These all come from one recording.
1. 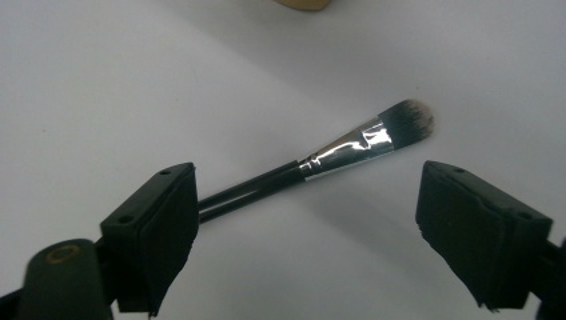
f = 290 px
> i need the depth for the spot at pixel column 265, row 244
15.2 centimeters.
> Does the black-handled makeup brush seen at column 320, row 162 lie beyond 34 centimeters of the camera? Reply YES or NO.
NO.
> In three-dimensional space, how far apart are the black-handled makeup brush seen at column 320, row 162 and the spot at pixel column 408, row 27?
8.0 centimeters.
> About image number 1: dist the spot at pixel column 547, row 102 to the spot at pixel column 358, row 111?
8.7 centimeters.
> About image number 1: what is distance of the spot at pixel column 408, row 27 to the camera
14.3 centimeters.
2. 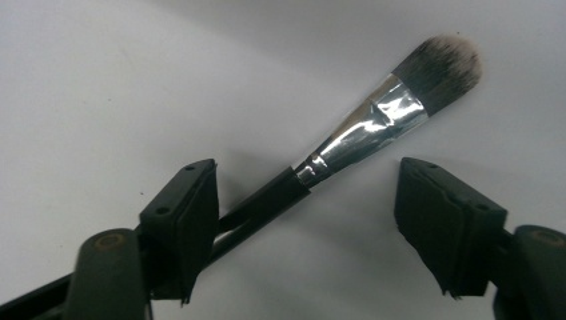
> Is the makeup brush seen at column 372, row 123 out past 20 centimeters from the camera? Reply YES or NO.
NO.
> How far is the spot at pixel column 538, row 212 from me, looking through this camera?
10.1 centimeters.
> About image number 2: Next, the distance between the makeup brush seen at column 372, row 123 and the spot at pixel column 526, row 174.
5.6 centimeters.
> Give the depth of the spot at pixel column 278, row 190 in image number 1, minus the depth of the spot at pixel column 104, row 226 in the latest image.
3.1 centimeters.
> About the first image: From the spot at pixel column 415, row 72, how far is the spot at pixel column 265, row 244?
11.6 centimeters.
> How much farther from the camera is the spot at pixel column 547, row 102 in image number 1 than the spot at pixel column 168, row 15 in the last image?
3.1 centimeters.
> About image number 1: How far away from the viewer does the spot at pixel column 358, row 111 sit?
14.6 centimeters.
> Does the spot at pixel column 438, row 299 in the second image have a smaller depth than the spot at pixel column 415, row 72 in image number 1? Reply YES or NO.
YES.
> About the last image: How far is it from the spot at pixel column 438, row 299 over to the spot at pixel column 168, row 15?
14.5 centimeters.
